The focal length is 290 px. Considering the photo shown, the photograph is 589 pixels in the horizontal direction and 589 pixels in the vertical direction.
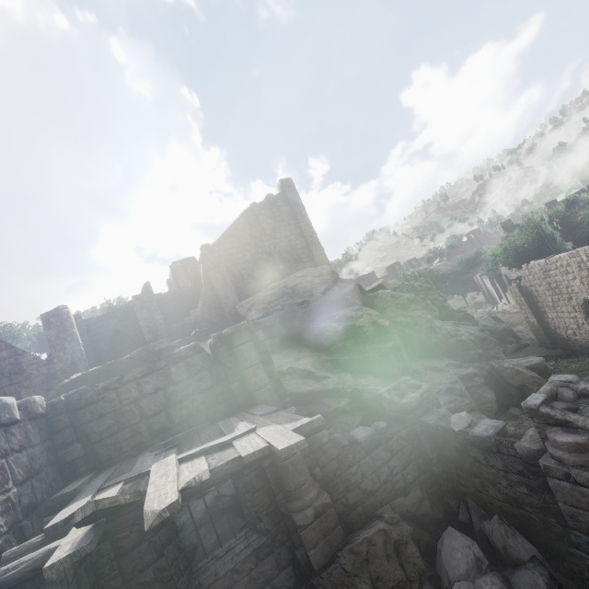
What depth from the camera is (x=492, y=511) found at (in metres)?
8.02

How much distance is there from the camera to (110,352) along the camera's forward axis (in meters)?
22.1

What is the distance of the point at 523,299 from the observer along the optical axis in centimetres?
2230

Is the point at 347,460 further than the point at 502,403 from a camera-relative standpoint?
No

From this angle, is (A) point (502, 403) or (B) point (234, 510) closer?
(B) point (234, 510)

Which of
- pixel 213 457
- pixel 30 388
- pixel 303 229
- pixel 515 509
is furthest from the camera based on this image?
pixel 303 229

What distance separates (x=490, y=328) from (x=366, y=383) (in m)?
22.6

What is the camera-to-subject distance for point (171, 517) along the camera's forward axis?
693cm

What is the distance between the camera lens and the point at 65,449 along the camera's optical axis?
6160 mm

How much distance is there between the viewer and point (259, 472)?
25.0ft

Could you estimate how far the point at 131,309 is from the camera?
23.5 metres

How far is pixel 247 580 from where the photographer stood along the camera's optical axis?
22.6 ft

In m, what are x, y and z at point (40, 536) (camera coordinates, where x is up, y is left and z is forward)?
(-3.00, 3.14, 3.65)

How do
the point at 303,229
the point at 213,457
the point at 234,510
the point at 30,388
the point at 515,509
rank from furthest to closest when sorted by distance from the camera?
the point at 303,229, the point at 30,388, the point at 234,510, the point at 515,509, the point at 213,457

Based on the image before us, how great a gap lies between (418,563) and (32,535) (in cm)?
804

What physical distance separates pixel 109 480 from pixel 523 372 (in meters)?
18.1

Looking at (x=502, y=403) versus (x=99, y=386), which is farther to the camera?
(x=502, y=403)

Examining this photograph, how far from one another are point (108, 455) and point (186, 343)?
11092 mm

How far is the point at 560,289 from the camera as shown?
18875 mm

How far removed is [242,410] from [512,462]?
663 centimetres

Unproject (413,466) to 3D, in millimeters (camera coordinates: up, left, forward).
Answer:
(-5350, -3715, 9180)

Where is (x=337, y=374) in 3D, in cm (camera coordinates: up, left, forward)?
(-366, -197, 1355)

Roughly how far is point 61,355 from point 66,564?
17.6m
